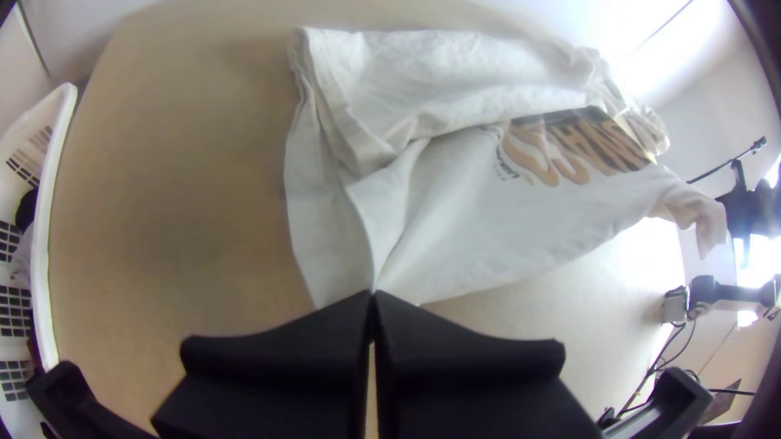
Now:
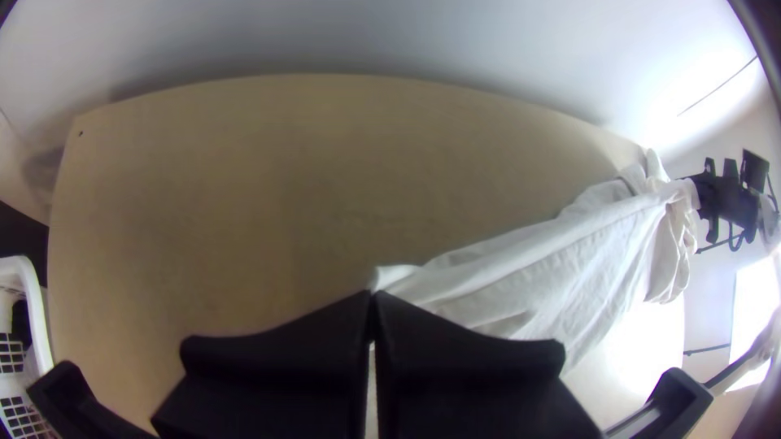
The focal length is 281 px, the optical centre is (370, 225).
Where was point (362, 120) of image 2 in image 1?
out of view
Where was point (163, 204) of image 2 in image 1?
[185, 29]
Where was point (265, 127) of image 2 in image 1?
out of view
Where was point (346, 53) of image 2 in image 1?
out of view
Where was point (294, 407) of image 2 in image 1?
on the gripper
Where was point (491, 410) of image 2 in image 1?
on the gripper
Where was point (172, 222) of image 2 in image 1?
[189, 34]
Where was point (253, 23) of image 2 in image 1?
out of view
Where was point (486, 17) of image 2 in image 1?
out of view
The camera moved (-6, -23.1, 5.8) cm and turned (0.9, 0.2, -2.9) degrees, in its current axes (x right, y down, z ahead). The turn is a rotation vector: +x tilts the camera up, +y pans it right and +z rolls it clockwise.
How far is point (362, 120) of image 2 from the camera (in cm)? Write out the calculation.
Match in image 1: out of view, so can't triangulate
Estimated depth: about 22.7 cm
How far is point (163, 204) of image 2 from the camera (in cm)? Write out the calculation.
Match in image 1: (185, 29)
Lens distortion: too large to triangulate
Estimated depth: about 16.7 cm
